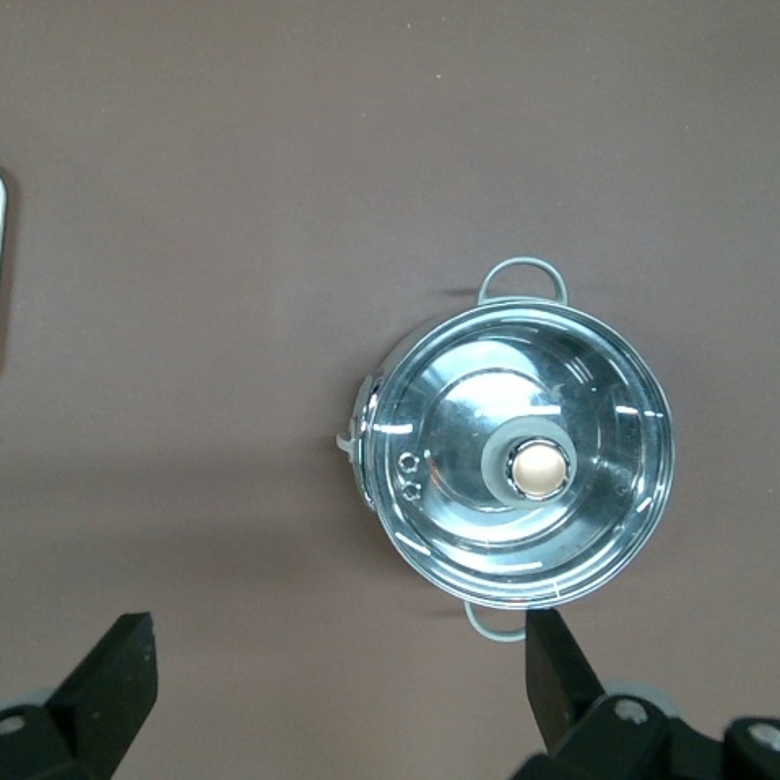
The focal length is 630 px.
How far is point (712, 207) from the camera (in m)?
0.610
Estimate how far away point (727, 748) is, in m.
0.097
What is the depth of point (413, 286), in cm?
60.7
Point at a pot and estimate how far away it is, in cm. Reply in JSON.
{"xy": [511, 447], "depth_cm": 44.2}
